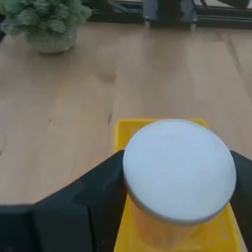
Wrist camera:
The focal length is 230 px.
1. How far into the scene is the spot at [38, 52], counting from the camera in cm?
Around 44.7 cm
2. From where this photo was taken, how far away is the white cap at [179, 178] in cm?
Around 7.7 cm
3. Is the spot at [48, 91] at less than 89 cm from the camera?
Yes
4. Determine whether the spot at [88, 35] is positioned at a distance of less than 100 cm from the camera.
Yes
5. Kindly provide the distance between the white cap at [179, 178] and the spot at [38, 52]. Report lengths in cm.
Around 44.1 cm
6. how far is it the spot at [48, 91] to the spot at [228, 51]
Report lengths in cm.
Around 36.4 cm
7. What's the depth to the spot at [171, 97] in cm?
Around 37.2 cm
